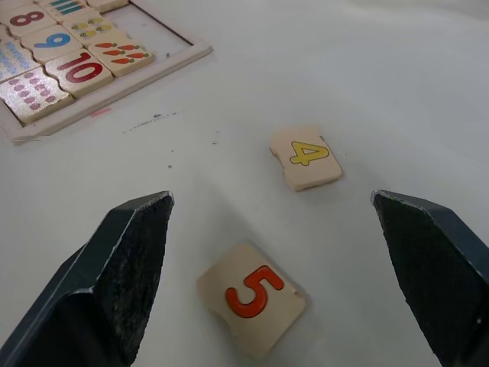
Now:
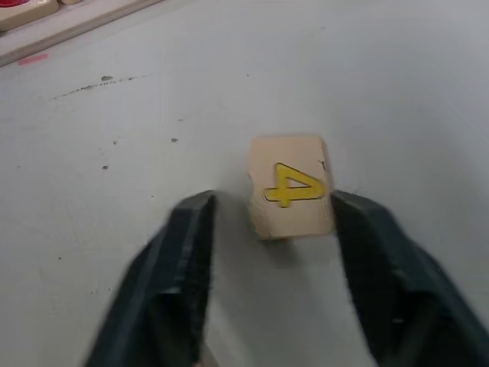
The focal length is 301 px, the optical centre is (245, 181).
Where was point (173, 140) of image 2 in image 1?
[213, 143]
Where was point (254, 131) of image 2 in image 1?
[270, 128]
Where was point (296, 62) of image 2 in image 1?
[285, 86]
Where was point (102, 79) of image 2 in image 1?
[154, 116]
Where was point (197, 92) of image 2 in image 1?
[223, 113]
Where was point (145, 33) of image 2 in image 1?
[177, 85]
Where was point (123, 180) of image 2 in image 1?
[186, 172]
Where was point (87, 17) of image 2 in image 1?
[135, 81]
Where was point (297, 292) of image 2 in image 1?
[332, 214]
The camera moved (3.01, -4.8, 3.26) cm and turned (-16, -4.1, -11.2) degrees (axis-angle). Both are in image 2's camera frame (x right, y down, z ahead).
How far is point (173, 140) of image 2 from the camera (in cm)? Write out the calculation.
Match in image 1: (213, 143)
Lens distortion: small
With the camera's turn undone = (213, 143) rotated by (16, 4.1, 11.2) degrees = (250, 49)
Parallax in y = 49 - 140 = -91 px
Pixels from centre = 49 - 181 = -132 px
Depth = (focal length · move down - pixels from centre · move ahead) / parallax = (301 · (-4.8) - (-132) · 3.26) / (-91) = (-1444.8 - (-430.32)) / (-91) = -1014.48 / (-91) = 11.1 cm
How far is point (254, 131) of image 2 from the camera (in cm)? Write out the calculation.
Match in image 1: (270, 128)
Lens distortion: small
With the camera's turn undone = (270, 128) rotated by (16, 4.1, 11.2) degrees = (315, 43)
Parallax in y = 43 - 131 = -88 px
Pixels from centre = 43 - 181 = -138 px
Depth = (focal length · move down - pixels from centre · move ahead) / parallax = (301 · (-4.8) - (-138) · 3.26) / (-88) = (-1444.8 - (-449.88)) / (-88) = -994.92 / (-88) = 11.3 cm
